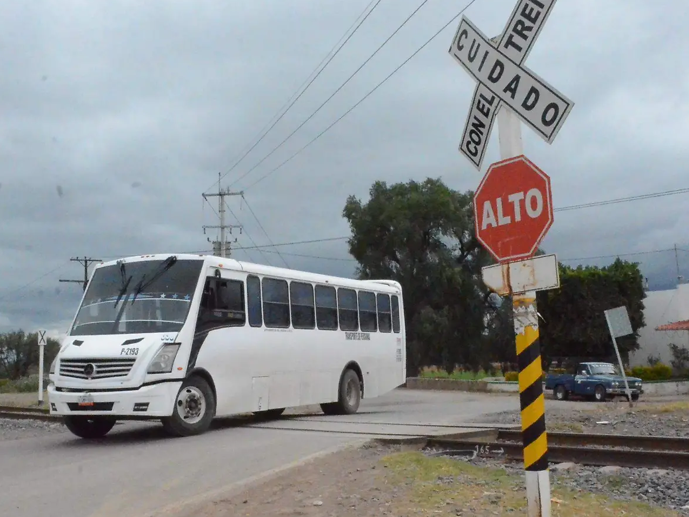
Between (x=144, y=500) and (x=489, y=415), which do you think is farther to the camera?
(x=489, y=415)

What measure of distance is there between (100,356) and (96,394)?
0.58 metres

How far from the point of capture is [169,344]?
13.6 metres

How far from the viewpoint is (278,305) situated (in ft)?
55.3

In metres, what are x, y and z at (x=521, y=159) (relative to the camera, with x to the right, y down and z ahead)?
(1.15, -0.65, 5.74)

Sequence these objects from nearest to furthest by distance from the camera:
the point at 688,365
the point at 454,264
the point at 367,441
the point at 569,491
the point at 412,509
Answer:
1. the point at 412,509
2. the point at 569,491
3. the point at 367,441
4. the point at 688,365
5. the point at 454,264

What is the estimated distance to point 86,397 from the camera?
13200mm

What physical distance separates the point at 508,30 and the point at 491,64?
0.24m

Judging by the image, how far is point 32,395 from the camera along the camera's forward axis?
135 ft

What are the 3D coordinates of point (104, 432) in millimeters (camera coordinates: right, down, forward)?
(-4213, 3054, 15023)

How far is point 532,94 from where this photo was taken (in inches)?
223

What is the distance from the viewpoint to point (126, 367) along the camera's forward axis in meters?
13.1

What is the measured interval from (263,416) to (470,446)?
7390 millimetres

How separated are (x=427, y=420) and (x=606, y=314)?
692 cm

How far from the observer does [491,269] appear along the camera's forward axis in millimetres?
5989

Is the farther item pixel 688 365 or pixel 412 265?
pixel 412 265

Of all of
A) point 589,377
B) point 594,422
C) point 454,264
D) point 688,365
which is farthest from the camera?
point 454,264

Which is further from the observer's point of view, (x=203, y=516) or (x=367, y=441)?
(x=367, y=441)

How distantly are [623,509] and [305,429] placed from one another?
27.4 ft

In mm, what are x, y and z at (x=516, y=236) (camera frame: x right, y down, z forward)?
(1133, -144, 5792)

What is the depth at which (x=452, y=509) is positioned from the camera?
7.45m

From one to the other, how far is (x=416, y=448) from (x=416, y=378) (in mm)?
29643

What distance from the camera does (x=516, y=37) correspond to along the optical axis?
19.2 feet
